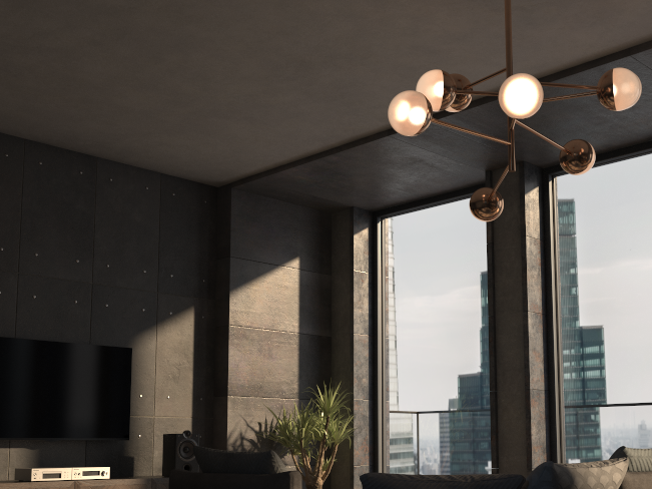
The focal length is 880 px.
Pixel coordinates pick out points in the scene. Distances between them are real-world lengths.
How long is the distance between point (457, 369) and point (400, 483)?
16.2 ft

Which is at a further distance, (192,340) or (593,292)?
(192,340)

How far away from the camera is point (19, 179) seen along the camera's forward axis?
6.73 m

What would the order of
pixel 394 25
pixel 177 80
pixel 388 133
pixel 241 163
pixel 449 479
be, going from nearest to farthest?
1. pixel 449 479
2. pixel 394 25
3. pixel 177 80
4. pixel 388 133
5. pixel 241 163

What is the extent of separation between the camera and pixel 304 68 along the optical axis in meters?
5.52

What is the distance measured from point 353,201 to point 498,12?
3.60 meters

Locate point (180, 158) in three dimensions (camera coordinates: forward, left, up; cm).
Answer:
(723, 115, 67)

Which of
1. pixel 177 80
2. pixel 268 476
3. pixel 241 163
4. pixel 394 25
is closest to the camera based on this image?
pixel 268 476

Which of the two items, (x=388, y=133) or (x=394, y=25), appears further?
(x=388, y=133)

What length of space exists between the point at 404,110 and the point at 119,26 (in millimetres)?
2041

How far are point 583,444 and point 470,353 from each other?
51.9 inches

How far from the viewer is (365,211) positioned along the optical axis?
27.8 ft

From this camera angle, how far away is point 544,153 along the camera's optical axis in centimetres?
683

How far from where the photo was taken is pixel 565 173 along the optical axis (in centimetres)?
705

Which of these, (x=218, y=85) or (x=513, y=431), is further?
(x=513, y=431)

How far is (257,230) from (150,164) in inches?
44.3

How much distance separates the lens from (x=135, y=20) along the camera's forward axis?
496 centimetres

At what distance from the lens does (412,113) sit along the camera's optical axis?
3.73 m

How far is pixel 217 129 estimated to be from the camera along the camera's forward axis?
259 inches

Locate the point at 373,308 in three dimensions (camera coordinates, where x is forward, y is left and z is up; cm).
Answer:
(833, -44, -60)

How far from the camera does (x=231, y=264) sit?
7.69m

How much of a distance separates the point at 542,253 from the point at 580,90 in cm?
171

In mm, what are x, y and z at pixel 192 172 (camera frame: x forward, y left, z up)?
(7587, 1112, 591)
